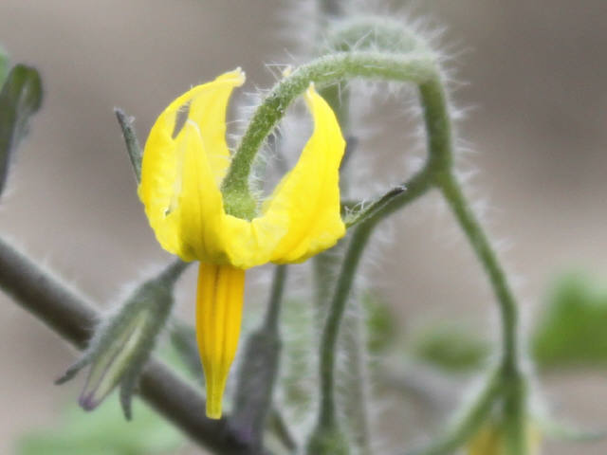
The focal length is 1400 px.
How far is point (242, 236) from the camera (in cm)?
7.3
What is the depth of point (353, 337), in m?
0.113
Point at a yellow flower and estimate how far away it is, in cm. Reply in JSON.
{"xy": [221, 231], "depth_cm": 7.3}
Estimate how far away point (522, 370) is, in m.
0.106
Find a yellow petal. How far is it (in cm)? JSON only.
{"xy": [188, 167], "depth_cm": 7.2}
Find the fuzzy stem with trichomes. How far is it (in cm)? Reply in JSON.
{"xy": [296, 88], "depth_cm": 7.5}
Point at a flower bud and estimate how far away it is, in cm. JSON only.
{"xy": [125, 341], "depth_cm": 8.6}
